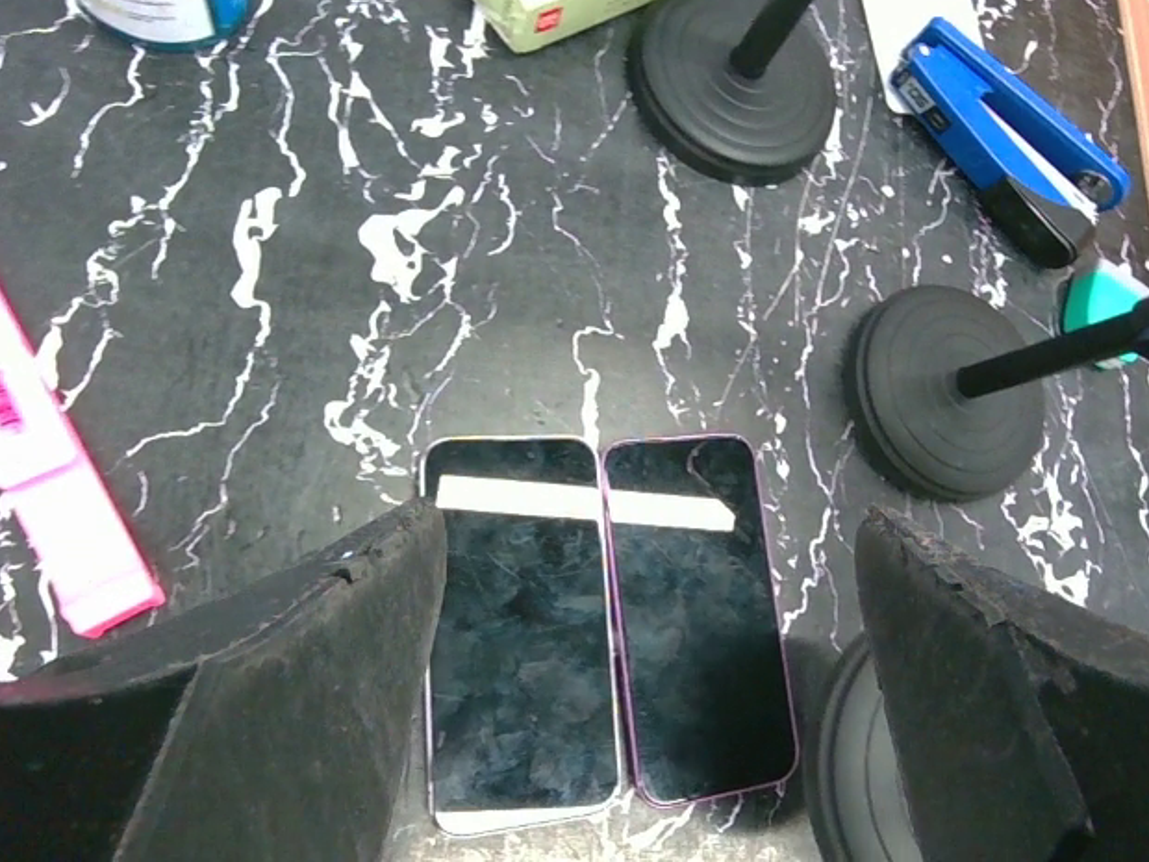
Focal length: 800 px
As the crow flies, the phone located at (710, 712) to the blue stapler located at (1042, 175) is 0.337 m.
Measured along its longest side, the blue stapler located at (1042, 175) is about 0.141 m.
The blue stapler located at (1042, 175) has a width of 0.057 m.
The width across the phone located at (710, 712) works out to 0.068 m.
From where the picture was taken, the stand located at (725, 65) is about 0.393 m away.
